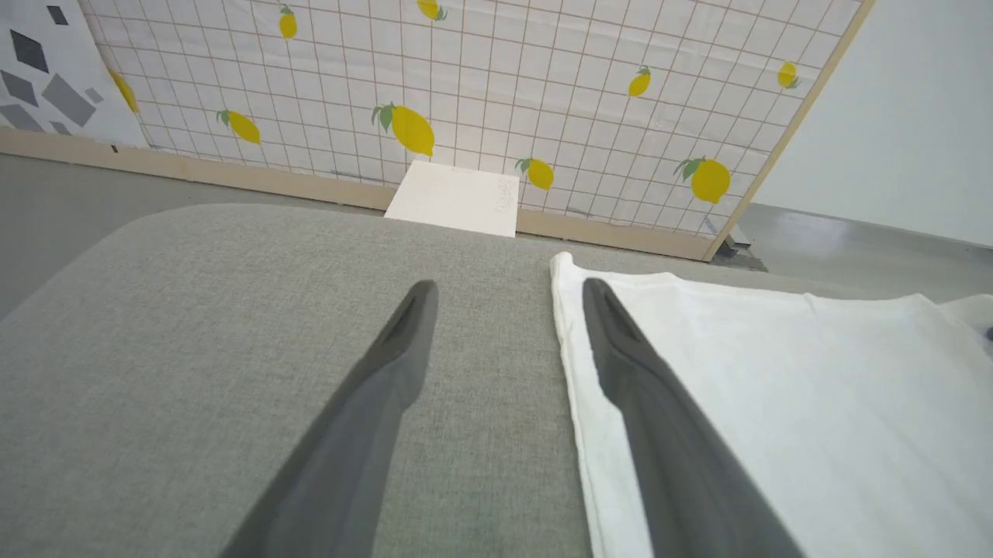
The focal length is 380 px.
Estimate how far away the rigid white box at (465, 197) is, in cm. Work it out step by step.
Physical size ≈ 22.1 cm
Opposite edges: (398, 187), (517, 206)
Apparent size = √((517 - 398)² + (206 - 187)²) = 121 px
Depth = focal length × physical size / apparent size = 380 × 22.1 / 121 = 69.4 cm
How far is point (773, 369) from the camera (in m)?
0.224
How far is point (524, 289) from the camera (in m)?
0.254
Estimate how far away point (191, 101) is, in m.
0.723
